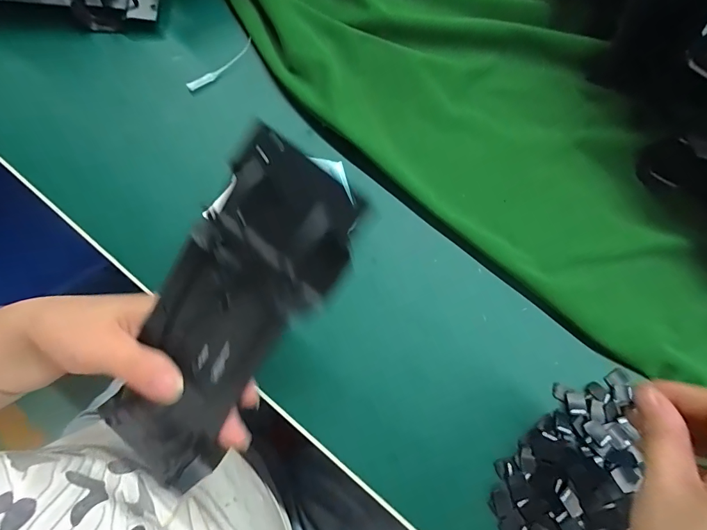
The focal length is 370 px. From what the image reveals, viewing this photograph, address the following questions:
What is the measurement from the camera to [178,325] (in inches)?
7.65

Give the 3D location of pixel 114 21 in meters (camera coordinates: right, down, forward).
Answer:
(-0.208, -0.211, 0.323)

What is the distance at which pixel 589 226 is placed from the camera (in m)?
0.29

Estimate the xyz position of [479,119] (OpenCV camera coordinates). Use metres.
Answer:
(0.108, -0.125, 0.319)

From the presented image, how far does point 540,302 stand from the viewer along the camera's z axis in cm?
27.1

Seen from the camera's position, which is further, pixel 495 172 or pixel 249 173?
pixel 495 172

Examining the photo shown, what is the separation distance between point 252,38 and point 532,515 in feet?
1.36

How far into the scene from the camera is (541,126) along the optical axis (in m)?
0.32

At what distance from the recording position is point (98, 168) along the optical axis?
0.37 meters

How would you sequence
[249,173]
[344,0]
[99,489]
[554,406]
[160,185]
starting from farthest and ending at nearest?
[160,185], [344,0], [554,406], [99,489], [249,173]

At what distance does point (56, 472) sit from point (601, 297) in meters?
0.37

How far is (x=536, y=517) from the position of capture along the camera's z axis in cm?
23.7

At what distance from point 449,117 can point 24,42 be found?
0.37m

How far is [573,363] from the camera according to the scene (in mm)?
266

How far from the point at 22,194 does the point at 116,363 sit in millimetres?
1098

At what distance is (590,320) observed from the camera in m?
0.27

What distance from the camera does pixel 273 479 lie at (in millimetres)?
382

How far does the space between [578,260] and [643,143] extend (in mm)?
124

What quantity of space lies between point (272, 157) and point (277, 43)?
20.2cm

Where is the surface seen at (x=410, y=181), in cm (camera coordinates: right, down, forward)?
(4.5, -6.6, 29.6)

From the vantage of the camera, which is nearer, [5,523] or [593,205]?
[5,523]

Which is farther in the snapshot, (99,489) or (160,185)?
(160,185)

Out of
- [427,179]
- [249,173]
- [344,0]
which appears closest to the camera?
[249,173]
